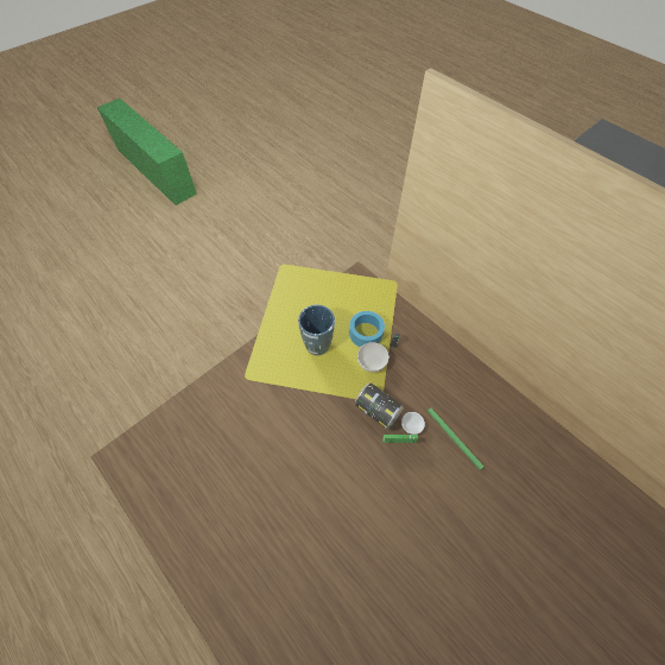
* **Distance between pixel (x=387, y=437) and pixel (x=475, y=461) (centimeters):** 23
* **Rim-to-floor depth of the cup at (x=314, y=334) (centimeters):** 14
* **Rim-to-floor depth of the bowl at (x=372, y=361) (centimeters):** 4
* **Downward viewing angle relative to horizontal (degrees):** 59
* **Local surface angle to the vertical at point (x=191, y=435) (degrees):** 90
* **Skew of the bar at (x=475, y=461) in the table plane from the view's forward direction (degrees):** 37
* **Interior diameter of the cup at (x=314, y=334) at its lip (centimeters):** 9
